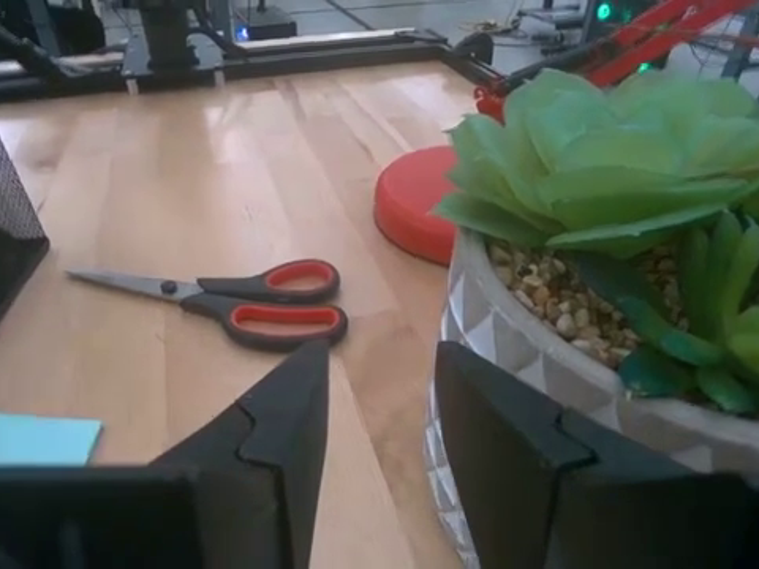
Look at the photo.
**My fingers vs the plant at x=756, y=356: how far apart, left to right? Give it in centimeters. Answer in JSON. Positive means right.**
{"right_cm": 7.3}

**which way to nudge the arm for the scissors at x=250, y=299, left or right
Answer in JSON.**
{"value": "left"}

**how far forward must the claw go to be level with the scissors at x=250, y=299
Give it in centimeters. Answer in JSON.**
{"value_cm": 19.5}

